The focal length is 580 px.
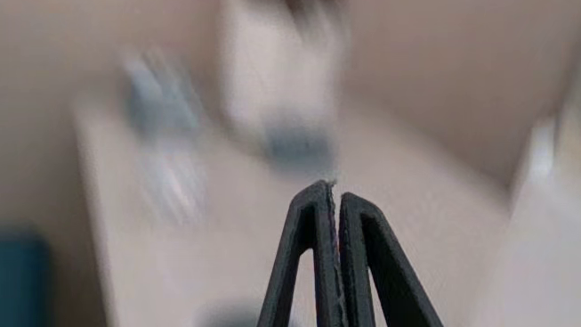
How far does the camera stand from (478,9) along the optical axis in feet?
4.244

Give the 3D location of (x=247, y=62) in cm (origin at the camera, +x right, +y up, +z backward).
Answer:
(-7.3, 16.1, -97.6)

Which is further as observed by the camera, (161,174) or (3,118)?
(3,118)

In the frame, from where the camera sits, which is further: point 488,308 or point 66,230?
point 66,230

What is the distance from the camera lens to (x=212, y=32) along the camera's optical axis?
113.6 centimetres

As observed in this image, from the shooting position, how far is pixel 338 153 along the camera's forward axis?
951 millimetres

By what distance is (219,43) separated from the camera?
1.149 metres

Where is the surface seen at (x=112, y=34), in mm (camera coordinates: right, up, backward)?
(-323, 229, -1070)

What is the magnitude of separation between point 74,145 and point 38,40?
0.684ft

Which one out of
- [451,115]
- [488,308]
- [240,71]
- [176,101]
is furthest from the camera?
[451,115]

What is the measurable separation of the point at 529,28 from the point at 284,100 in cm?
70.4

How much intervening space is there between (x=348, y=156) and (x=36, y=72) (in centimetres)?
57.6

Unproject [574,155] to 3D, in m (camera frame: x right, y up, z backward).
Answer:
(0.187, 0.004, -0.391)

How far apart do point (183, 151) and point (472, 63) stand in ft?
2.811

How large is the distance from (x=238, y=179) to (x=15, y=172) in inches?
21.42

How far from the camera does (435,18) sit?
4.153 feet

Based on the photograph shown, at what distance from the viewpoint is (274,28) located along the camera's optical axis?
3.043 feet

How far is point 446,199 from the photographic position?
2.749 ft

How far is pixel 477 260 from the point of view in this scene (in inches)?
27.43

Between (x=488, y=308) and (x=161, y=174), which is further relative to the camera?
(x=161, y=174)

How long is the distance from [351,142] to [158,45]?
16.08 inches

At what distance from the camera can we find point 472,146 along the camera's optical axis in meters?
1.453

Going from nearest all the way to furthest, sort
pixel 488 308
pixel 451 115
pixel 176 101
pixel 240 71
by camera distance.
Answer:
pixel 488 308, pixel 176 101, pixel 240 71, pixel 451 115
